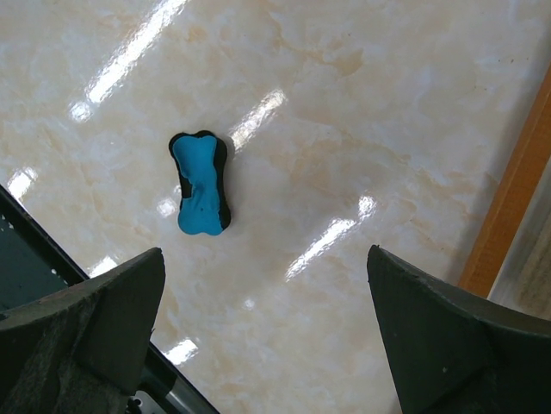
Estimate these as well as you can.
In terms of distance to the camera, which is greater: pixel x=512, y=120 or pixel x=150, y=202?
Pixel x=150, y=202
checking depth order, pixel x=143, y=204 or pixel x=386, y=344 nearer the camera?
Pixel x=386, y=344
Say which is nearer to the lens: pixel x=452, y=359 or pixel x=213, y=159.
Pixel x=452, y=359
What's the distance to pixel x=65, y=36 from the camera position?
25.4 cm
